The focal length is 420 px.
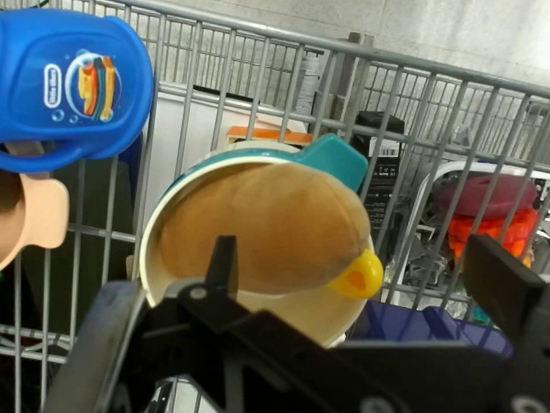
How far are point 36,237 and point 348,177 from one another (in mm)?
166

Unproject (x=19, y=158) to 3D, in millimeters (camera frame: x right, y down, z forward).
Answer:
(-117, -22, 194)

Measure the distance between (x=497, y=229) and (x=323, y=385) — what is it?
68.2cm

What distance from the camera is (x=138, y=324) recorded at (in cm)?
10.3

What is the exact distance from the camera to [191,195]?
0.701 ft

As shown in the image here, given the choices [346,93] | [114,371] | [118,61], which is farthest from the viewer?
[346,93]

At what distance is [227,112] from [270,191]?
0.501m

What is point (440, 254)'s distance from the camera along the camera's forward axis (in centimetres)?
79.0

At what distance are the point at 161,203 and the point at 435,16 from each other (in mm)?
897

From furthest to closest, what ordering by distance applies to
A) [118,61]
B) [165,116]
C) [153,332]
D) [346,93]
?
[346,93]
[165,116]
[118,61]
[153,332]

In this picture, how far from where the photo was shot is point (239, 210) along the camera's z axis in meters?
0.190

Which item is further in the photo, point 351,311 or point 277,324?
point 351,311

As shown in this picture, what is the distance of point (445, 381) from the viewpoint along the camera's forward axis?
0.086 meters

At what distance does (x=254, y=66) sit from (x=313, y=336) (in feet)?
2.323

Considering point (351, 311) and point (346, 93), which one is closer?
point (351, 311)

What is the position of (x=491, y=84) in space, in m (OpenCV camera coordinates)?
(0.127, -0.072, 0.246)

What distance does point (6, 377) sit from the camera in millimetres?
345

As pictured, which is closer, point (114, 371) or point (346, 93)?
point (114, 371)

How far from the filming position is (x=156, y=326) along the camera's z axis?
0.110 m

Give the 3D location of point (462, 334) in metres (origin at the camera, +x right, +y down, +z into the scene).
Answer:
(0.120, 0.082, 0.267)

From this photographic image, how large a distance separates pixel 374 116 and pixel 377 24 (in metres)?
0.257

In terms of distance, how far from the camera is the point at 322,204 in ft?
0.542

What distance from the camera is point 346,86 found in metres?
0.785
